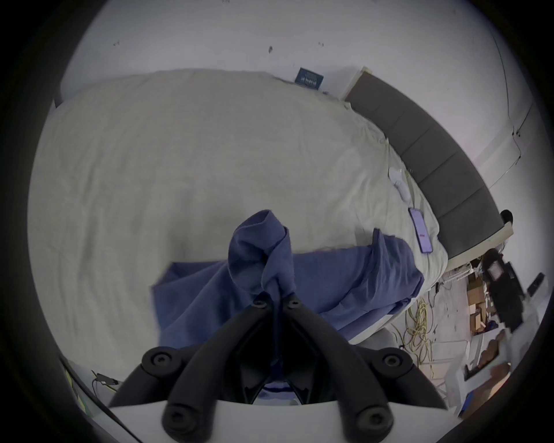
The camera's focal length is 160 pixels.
Q: What's the camera depth reading for the spot at (x=194, y=234)? No need to be exact.
A: approx. 0.20 m
Q: Could you tell me how far apart the spot at (x=188, y=146) and the spot at (x=325, y=190) really are? No need to be exact.
A: approx. 0.28 m
Q: Checking: how far is the spot at (x=162, y=209) from my camera right now? No need to be exact.
A: approx. 0.19 m
Q: how far away is the spot at (x=188, y=146) from the camera in this shot
No need to be exact.
A: approx. 0.25 m
Q: Looking at this photo, what's the depth of the spot at (x=264, y=85)? No need to be exact.
A: approx. 0.54 m
Q: how far behind the spot at (x=310, y=262), depth-wise, is the spot at (x=325, y=190)? No need to be exact.
A: approx. 0.11 m
Q: Range to the spot at (x=375, y=292)? No need to be exact.
A: approx. 0.21 m
Q: Kindly provide the distance between the spot at (x=375, y=292) and the spot at (x=310, y=262). No need to be exact.
A: approx. 0.12 m
